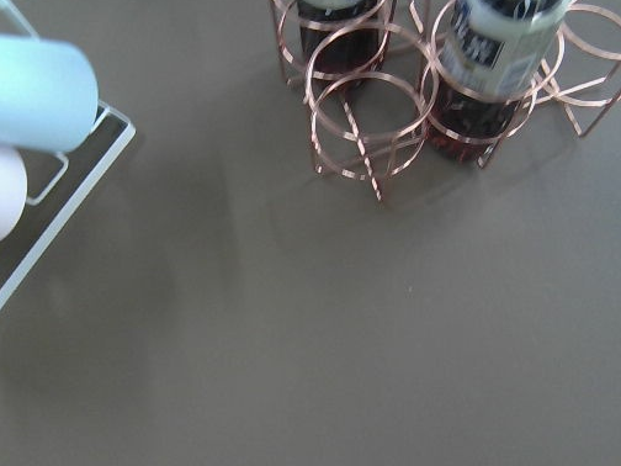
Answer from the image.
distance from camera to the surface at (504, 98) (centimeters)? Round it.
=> The surface at (504, 98) sits about 35 centimeters away.
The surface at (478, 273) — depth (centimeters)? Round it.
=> 43 centimeters or so.
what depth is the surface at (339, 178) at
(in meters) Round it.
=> Roughly 0.45 meters.
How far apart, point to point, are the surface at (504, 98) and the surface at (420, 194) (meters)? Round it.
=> I'd say 0.11 meters.
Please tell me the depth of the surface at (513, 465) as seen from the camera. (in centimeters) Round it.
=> Looks like 39 centimeters.
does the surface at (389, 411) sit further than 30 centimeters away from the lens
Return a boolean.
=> true
